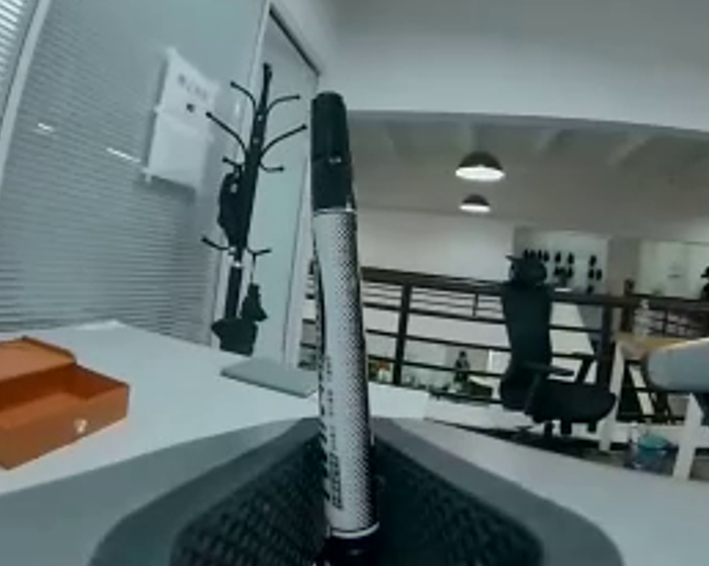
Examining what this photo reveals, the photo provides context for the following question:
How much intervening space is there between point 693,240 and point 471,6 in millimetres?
3529

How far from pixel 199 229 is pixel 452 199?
3318 mm

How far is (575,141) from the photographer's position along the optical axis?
404.5cm

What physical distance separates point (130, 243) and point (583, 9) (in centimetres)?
312.5

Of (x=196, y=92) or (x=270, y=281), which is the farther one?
(x=270, y=281)

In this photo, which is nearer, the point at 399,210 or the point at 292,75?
the point at 292,75

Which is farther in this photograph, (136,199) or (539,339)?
(539,339)

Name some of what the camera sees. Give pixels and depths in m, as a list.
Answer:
- black-and-white pen (336, 397): 0.096 m

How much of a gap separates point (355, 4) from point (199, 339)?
2.68 metres

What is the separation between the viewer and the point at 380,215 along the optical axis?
15.303 feet

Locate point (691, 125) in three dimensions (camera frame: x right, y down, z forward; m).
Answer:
(2.246, -0.967, 2.190)

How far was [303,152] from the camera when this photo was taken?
2697 millimetres

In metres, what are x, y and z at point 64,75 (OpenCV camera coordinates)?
(-0.795, -0.543, 0.897)

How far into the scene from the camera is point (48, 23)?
0.79 meters

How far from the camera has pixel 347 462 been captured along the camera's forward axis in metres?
0.09

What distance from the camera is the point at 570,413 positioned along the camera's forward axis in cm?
206.9

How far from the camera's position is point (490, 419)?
292.6 centimetres

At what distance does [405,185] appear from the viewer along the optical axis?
4.51 meters
